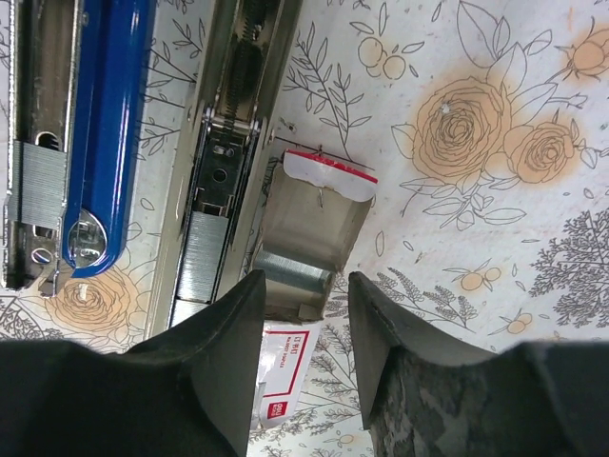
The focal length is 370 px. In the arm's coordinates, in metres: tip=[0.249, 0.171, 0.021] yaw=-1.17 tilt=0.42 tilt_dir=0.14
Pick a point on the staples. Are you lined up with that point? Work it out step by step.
Staples: pixel (293, 271)
Where the gripper would land: (303, 263)
Offset right in the image ≈ -0.004 m
Offset up in the image ≈ -0.004 m
Image right, in the arm's axes = (cos(yaw), sin(yaw)) = (cos(-1.17), sin(-1.17)) = (0.390, -0.921)
Image up, in the arm's axes = (-sin(yaw), cos(yaw)) = (0.921, 0.390)
Move = offset right · image right + offset up · image up = -0.004 · (0.390, -0.921) + (-0.004) · (0.921, 0.390) = (-0.005, 0.002) m
New position = tip + move = (0.249, 0.171) + (-0.005, 0.002) = (0.244, 0.173) m
Distance to move = √((-0.005)² + 0.002²) = 0.005 m
Lined up (within 0.02 m)? 0.005 < 0.02, so yes
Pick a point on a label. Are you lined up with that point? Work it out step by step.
Label: pixel (281, 381)
Where the gripper would land: (303, 263)
Offset right in the image ≈ -0.011 m
Offset up in the image ≈ -0.060 m
Image right, in the arm's axes = (cos(yaw), sin(yaw)) = (cos(-1.17), sin(-1.17)) = (0.390, -0.921)
Image up, in the arm's axes = (-sin(yaw), cos(yaw)) = (0.921, 0.390)
Move = offset right · image right + offset up · image up = -0.011 · (0.390, -0.921) + (-0.060) · (0.921, 0.390) = (-0.060, -0.013) m
New position = tip + move = (0.249, 0.171) + (-0.060, -0.013) = (0.189, 0.158) m
Distance to move = √((-0.060)² + (-0.013)²) = 0.061 m
Lined up (within 0.02 m)? 0.061 ≥ 0.02, so no
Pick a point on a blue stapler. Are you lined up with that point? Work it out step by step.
Blue stapler: pixel (105, 133)
Where the gripper would land: (303, 263)
Offset right in the image ≈ -0.065 m
Offset up in the image ≈ 0.058 m
Image right, in the arm's axes = (cos(yaw), sin(yaw)) = (cos(-1.17), sin(-1.17)) = (0.390, -0.921)
Image up, in the arm's axes = (-sin(yaw), cos(yaw)) = (0.921, 0.390)
Move = offset right · image right + offset up · image up = -0.065 · (0.390, -0.921) + 0.058 · (0.921, 0.390) = (0.028, 0.082) m
New position = tip + move = (0.249, 0.171) + (0.028, 0.082) = (0.277, 0.253) m
Distance to move = √(0.028² + 0.082²) = 0.087 m
Lined up (within 0.02 m)? 0.087 ≥ 0.02, so no
